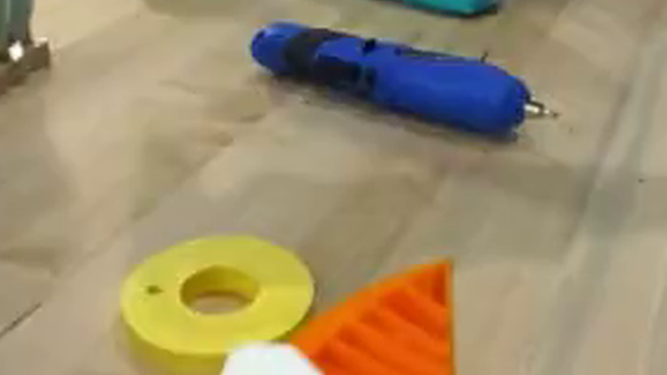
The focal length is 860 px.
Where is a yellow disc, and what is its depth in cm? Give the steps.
Location: (236, 267)
Endpoints: (135, 343), (291, 254)
Size in pixels = √((291 - 135)² + (343 - 254)²) = 180 px
True size ≈ 8.8 cm
Depth = focal length × true size / size in pixels = 860 × 8.8 / 180 = 42.0 cm
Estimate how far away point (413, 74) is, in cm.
57.9
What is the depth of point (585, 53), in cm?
72.4
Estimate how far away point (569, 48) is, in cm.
73.1
